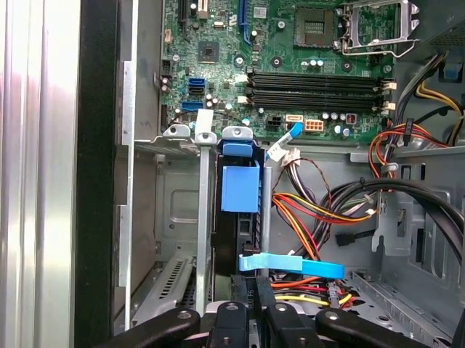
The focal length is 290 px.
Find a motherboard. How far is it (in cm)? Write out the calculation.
Pixel: (260, 61)
Endpoints: (162, 64), (391, 72)
Size in pixels = √((391 - 162)² + (72 - 64)²) = 229 px
Actual size ≈ 24.0 cm
Distance = focal length × actual size / size in pixels = 290 × 24.0 / 229 = 30.4 cm
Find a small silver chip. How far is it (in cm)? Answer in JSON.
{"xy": [259, 11], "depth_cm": 29.7}
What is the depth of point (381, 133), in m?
0.282
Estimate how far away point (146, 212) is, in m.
0.274
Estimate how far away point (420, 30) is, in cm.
27.2
